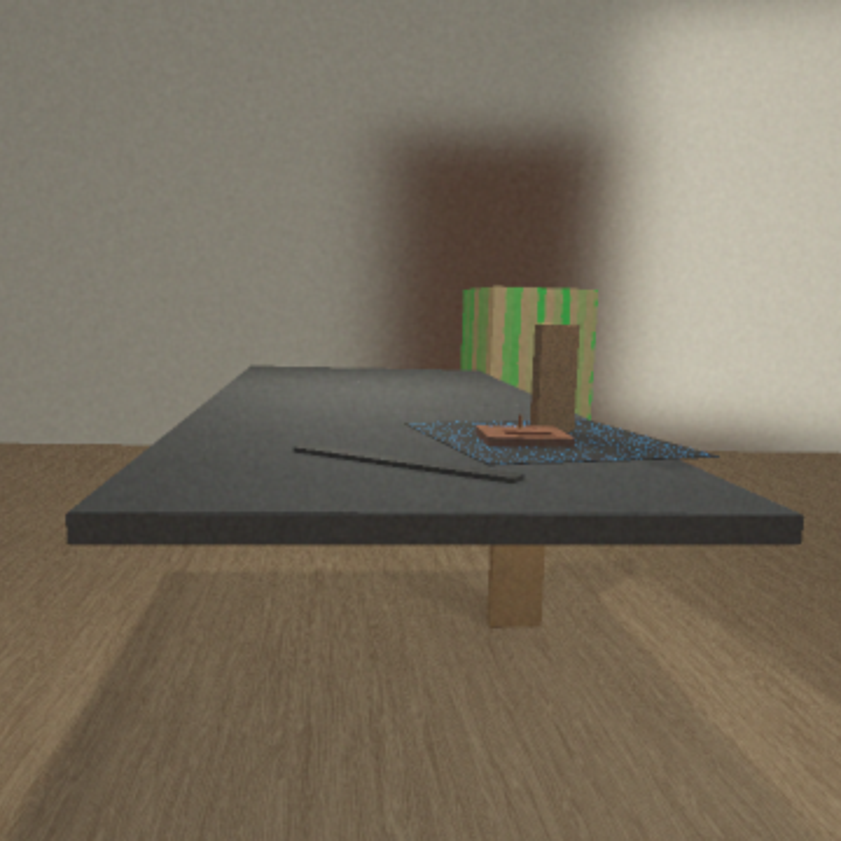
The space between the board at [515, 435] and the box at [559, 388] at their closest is 12 millimetres.
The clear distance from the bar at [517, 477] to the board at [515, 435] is 145 millimetres.
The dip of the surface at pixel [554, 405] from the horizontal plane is 90 deg.
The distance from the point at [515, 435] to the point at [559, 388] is 142 millimetres.
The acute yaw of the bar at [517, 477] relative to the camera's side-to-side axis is 30 deg.
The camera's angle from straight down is 82 deg.
